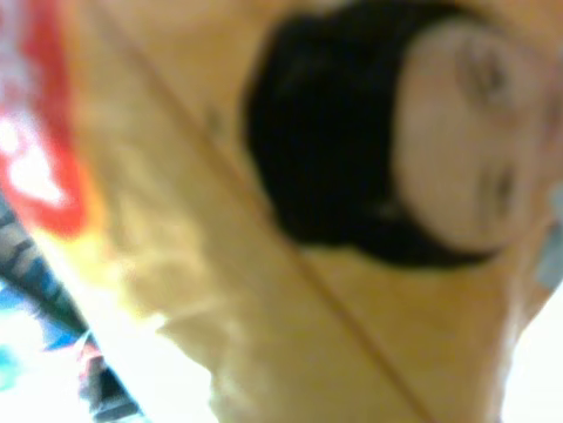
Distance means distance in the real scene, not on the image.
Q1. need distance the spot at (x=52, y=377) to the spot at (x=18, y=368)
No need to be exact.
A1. roughly 0.08 metres

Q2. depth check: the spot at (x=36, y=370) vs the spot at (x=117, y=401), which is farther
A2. the spot at (x=36, y=370)

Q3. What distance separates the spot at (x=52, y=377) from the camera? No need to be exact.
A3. roughly 1.03 metres

